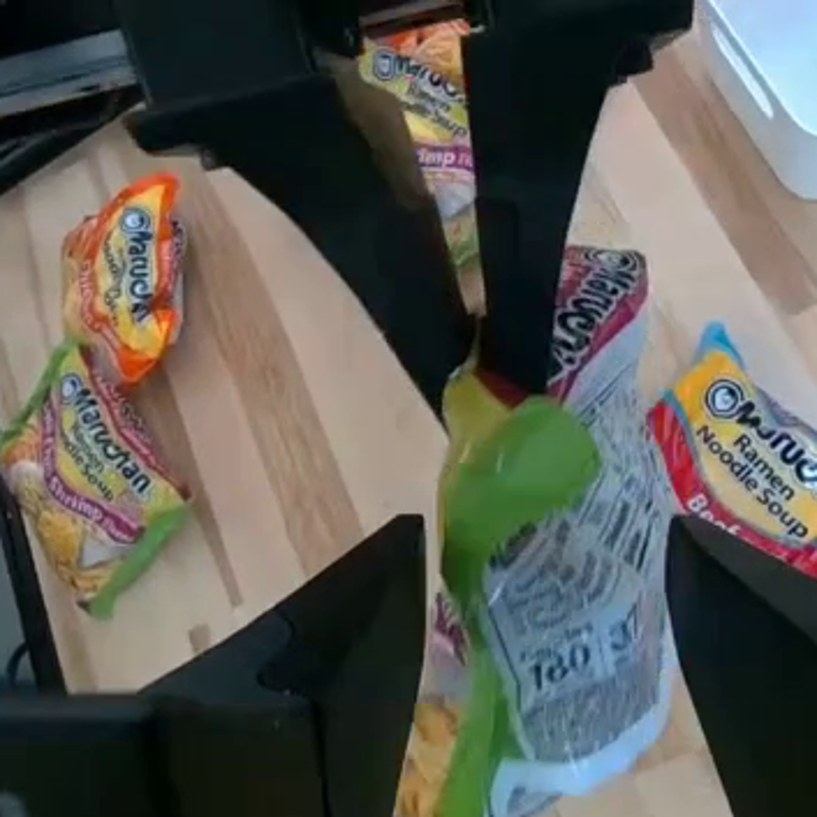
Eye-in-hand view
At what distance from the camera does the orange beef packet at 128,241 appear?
47.3 cm or so.
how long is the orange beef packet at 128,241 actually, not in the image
12.8 cm, roughly.
